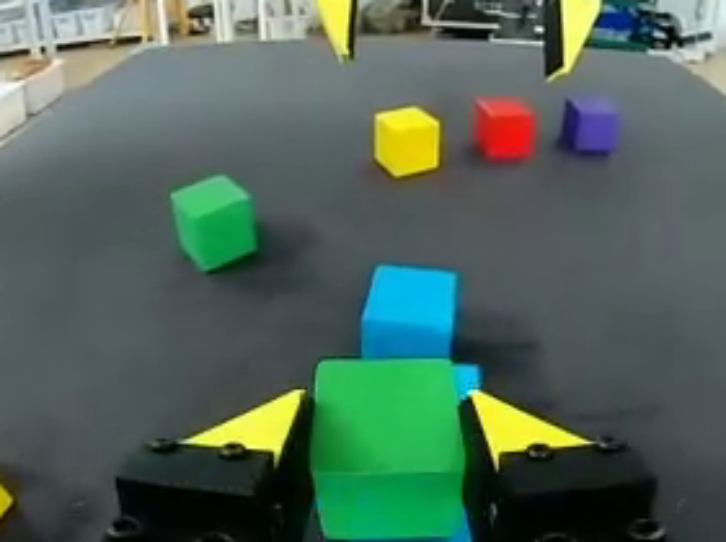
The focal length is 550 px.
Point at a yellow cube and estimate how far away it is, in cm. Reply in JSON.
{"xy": [404, 130], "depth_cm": 31.6}
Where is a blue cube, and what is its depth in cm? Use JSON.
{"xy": [409, 308], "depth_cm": 18.0}
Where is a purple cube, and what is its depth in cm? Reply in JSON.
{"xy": [587, 117], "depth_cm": 35.2}
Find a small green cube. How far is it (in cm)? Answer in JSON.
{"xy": [386, 445], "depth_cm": 9.5}
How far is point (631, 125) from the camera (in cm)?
41.3
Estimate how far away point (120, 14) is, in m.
3.884
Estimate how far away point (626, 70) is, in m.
0.547
